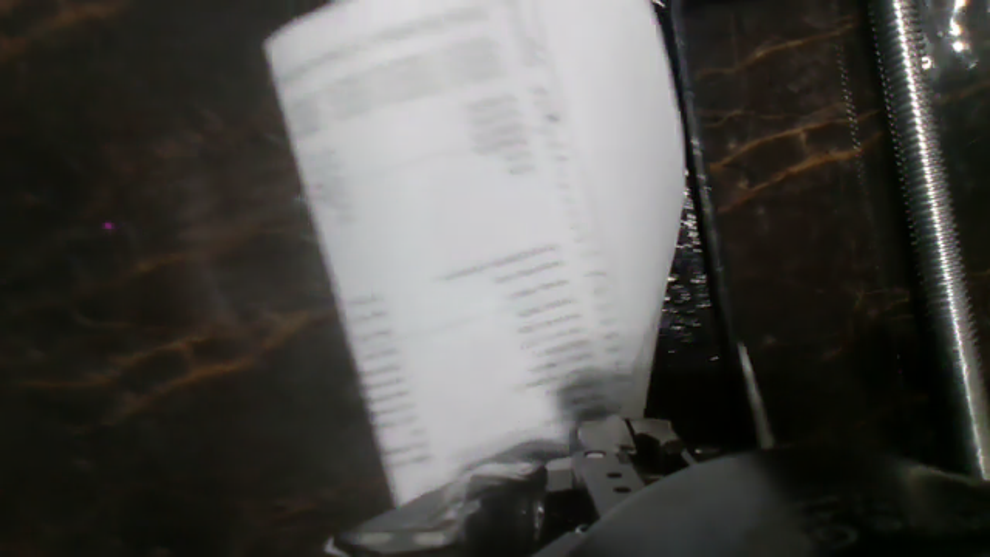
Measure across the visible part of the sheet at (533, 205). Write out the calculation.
True span: about 14.5 cm
Edge pixels: (326, 264), (682, 163)
Apparent span = sqrt((682 - 326)^2 + (264 - 163)^2) = 370 px
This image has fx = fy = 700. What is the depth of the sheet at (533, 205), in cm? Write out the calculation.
Depth = focal length * true span / apparent span = 700 * 14.5 / 370 = 27.4 cm
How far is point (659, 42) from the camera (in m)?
0.270
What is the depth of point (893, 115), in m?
0.266
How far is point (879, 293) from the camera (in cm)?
27.8
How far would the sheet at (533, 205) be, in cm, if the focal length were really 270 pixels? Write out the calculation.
Depth = focal length * true span / apparent span = 270 * 14.5 / 370 = 10.6 cm
